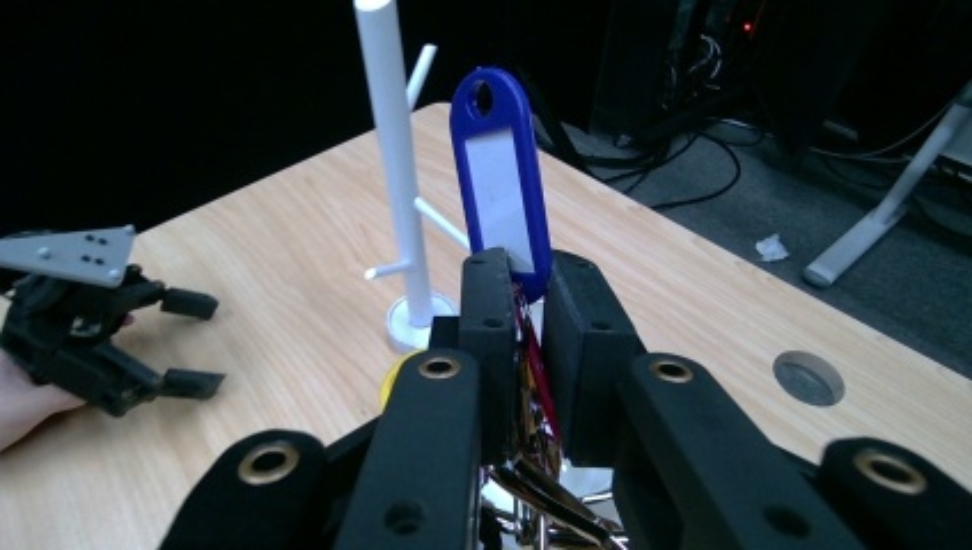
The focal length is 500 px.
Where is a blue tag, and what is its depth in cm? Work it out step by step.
Pixel: (500, 186)
Endpoints: (482, 67), (513, 271)
Apparent size = sqrt((513 - 482)^2 + (271 - 67)^2) = 206 px
Real size ≈ 4.6 cm
Depth = focal length * real size / apparent size = 500 * 4.6 / 206 = 11.2 cm
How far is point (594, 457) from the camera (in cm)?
8.5
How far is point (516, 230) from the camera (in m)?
0.115
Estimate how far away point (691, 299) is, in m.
0.437
